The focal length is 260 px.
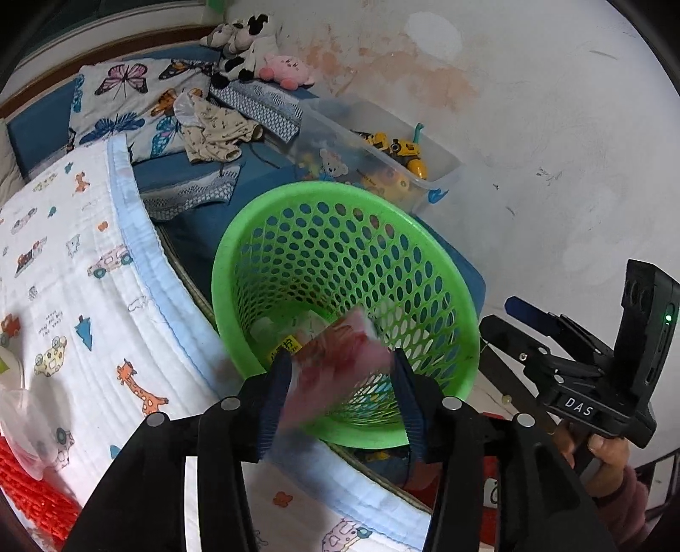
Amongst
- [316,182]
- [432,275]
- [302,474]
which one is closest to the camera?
[302,474]

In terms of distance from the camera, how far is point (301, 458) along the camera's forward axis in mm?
145

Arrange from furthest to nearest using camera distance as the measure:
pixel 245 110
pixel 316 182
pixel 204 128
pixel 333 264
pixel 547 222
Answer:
pixel 245 110, pixel 204 128, pixel 547 222, pixel 333 264, pixel 316 182

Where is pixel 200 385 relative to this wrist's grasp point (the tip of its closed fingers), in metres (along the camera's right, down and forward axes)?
(-0.092, 0.030, 0.019)

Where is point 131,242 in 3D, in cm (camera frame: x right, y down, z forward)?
(-18.9, -4.2, 17.9)

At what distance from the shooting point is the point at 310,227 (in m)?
0.313

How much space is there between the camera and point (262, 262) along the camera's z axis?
0.968 ft

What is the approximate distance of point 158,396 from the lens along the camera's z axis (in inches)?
5.28

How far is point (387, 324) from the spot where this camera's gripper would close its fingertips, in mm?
268

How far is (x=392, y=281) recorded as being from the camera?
0.363m

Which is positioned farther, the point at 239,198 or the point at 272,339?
the point at 239,198

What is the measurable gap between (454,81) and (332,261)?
0.682m

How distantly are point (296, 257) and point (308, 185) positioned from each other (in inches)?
4.40

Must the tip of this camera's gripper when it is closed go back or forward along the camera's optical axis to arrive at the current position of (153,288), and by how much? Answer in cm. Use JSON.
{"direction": "forward", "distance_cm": 3.9}

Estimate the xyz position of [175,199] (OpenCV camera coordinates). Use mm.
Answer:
(-448, -244, 584)

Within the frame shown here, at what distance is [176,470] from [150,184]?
0.835 meters

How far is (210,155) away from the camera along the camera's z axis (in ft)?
2.250

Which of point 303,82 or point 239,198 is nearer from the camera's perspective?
point 239,198

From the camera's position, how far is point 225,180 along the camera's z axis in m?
0.642

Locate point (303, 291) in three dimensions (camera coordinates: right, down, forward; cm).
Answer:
(-5.9, 0.4, 42.7)

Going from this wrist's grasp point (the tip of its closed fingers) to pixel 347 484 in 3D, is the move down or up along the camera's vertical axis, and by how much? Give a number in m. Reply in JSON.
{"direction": "down", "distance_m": 0.098}

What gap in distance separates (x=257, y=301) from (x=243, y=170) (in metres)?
0.559

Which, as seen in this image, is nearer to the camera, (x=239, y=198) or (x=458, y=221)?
(x=239, y=198)

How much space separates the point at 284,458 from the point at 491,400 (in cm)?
126.2

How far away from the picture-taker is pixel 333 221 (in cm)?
31.8

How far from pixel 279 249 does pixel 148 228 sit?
159 mm

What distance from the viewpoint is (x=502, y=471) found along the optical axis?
0.159 ft
